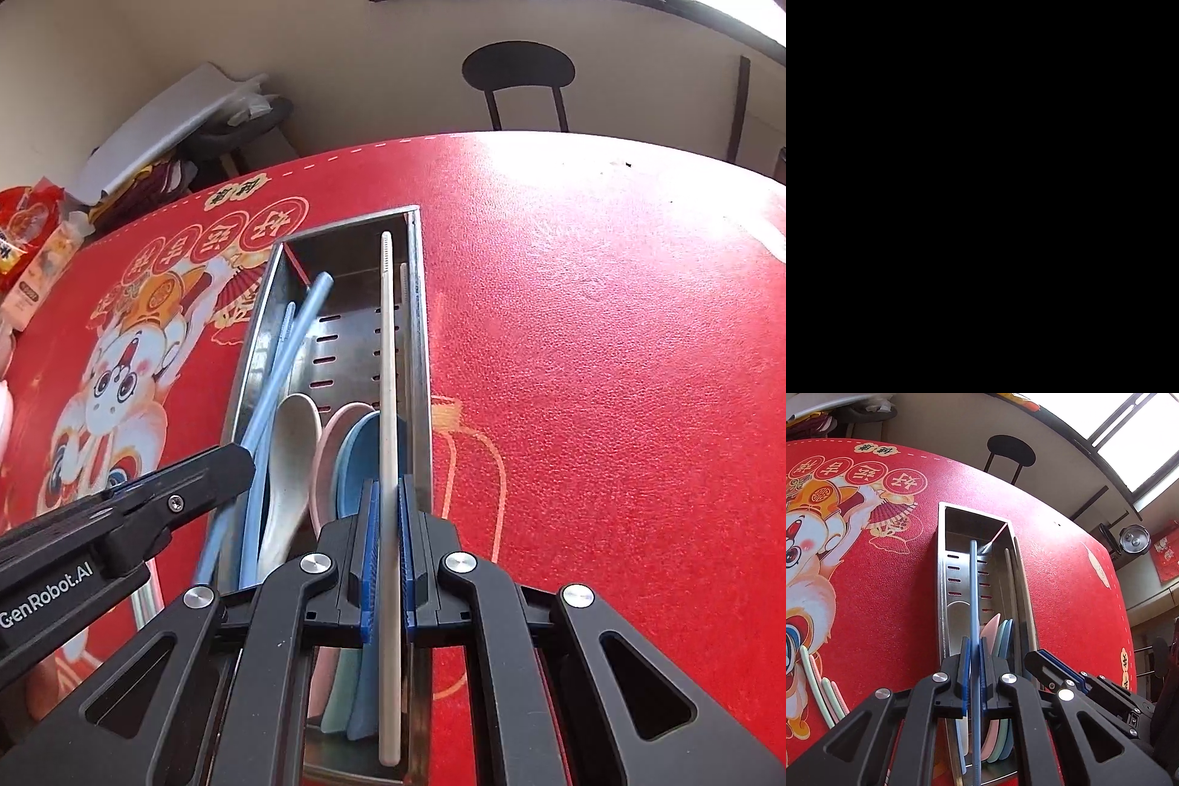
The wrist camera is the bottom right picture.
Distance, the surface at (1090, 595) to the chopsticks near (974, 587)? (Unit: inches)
~11.7 inches
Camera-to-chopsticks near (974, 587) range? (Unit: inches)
~5.7 inches
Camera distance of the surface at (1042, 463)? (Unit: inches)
~35.1 inches
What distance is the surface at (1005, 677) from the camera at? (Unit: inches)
~3.1 inches
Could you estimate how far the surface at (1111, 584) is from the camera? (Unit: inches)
~16.6 inches
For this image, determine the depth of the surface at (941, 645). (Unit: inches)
~5.0 inches
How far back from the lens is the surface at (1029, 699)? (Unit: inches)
~2.5 inches
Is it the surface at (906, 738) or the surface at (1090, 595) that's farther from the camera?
the surface at (1090, 595)
